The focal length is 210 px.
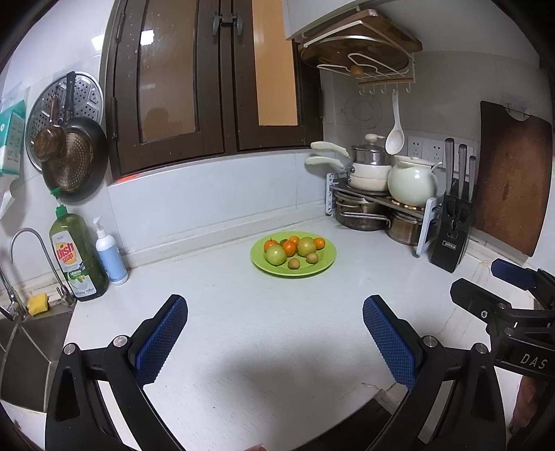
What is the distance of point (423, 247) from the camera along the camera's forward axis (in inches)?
18.67

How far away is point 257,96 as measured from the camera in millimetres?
606

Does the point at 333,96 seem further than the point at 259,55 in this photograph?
Yes

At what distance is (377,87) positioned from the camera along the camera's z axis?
1.754 ft

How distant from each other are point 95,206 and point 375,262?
0.764 m

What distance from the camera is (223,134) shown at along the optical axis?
1.966ft

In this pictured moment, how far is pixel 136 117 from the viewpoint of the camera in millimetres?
447

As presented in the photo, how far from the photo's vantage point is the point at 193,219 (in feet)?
1.927

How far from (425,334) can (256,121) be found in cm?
72.9

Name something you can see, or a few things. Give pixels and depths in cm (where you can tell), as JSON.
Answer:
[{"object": "green plate", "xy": [324, 265], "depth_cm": 47.4}, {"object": "pump bottle", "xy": [109, 256], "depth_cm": 41.1}, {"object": "sink tap", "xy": [48, 253]}, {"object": "pot rack", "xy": [430, 222], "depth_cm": 45.4}]

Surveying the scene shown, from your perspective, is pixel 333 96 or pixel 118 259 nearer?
pixel 118 259

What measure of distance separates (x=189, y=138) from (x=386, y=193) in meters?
0.626

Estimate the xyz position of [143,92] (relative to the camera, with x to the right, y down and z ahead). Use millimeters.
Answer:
(-391, -425, 434)

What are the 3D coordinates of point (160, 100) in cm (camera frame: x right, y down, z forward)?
(-34.1, -40.1, 47.4)

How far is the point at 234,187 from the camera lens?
615mm

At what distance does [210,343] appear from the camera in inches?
12.33

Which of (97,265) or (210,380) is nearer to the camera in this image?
(210,380)

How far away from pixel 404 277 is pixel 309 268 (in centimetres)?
23.4
